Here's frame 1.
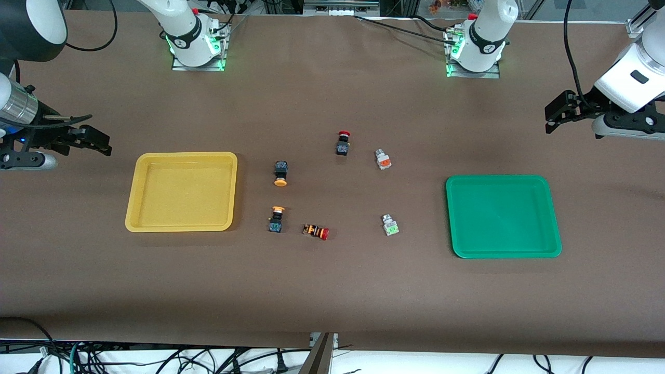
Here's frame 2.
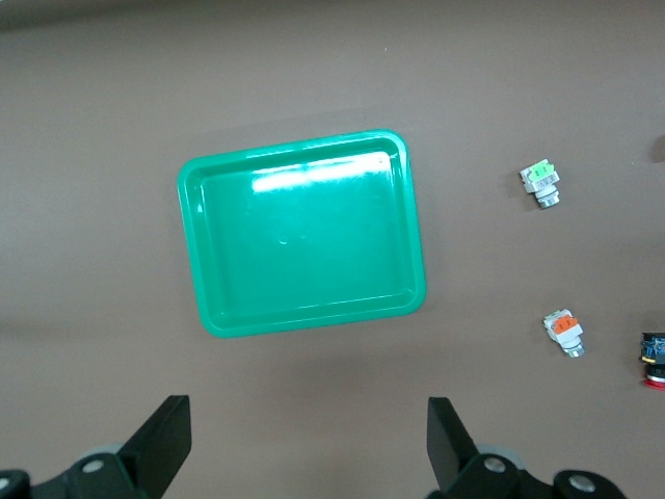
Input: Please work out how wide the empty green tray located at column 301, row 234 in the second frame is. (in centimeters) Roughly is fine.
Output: 33
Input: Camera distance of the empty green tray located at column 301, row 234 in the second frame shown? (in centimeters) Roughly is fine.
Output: 60
